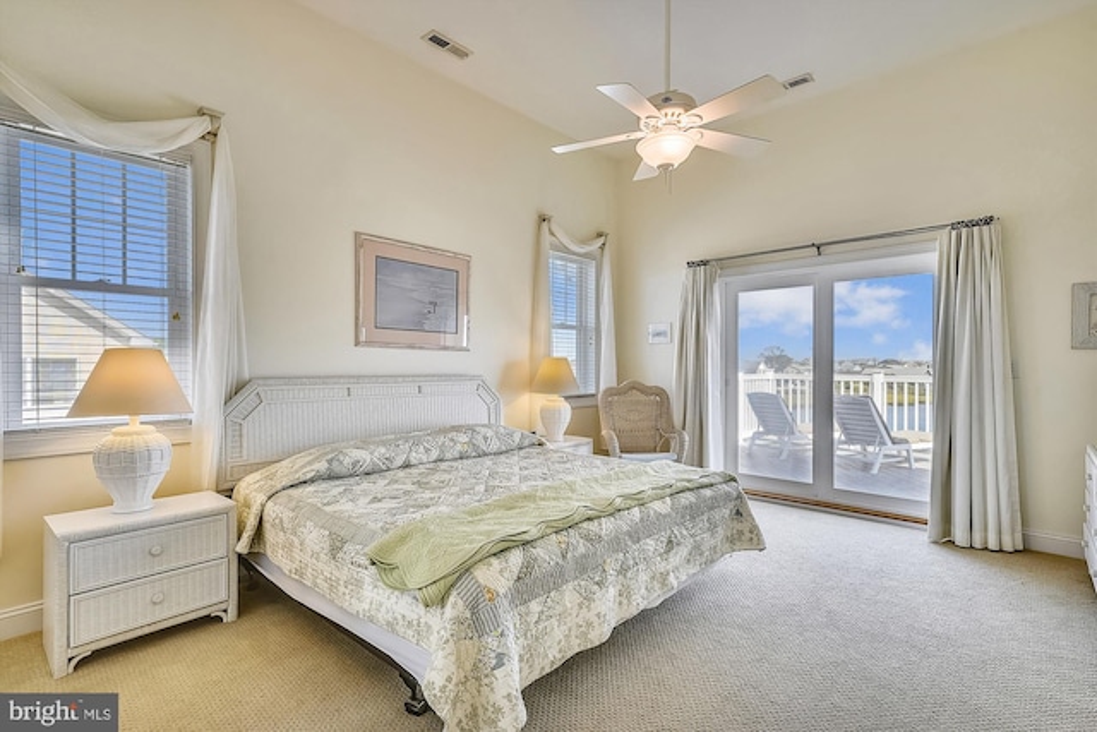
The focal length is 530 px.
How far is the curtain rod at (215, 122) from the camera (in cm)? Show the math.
Endpoints: (210, 108), (210, 142)
Real span ≈ 18.7 cm
Span in the image = 142 − 108 = 34 px
Distance = focal length × real span ÷ span in the image = 530 × 18.7 ÷ 34 = 291.5 cm
